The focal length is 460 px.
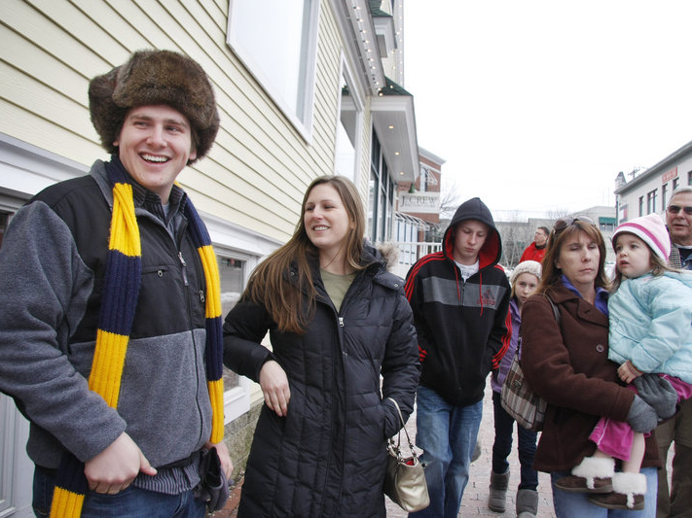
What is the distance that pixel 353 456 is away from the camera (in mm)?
1905

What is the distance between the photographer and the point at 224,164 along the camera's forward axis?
12.3 feet

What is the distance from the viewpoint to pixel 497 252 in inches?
127

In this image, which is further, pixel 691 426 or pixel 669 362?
pixel 691 426

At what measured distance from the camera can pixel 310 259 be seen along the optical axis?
220 cm

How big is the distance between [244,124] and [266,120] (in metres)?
0.51

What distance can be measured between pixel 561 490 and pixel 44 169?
278 centimetres

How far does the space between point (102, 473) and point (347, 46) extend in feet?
25.6

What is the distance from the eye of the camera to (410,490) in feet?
6.54

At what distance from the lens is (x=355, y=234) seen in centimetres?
230

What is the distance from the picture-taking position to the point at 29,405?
114 cm

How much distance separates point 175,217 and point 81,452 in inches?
32.6

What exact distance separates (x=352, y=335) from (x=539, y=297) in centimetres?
103

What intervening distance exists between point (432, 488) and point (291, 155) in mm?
3804

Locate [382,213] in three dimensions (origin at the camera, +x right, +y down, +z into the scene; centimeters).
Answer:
(117, -145, 1457)

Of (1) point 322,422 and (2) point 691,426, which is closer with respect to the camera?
(1) point 322,422

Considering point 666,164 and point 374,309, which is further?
point 666,164

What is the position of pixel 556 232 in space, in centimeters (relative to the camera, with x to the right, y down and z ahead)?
(117, -15, 255)

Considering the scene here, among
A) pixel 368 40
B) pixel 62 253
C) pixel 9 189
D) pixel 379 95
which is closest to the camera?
pixel 62 253

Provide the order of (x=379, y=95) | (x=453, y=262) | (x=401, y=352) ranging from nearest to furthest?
1. (x=401, y=352)
2. (x=453, y=262)
3. (x=379, y=95)

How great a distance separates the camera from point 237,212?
4094 mm

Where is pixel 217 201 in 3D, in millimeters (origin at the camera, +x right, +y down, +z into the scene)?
(-1018, -456, 3687)

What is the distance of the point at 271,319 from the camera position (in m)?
2.16
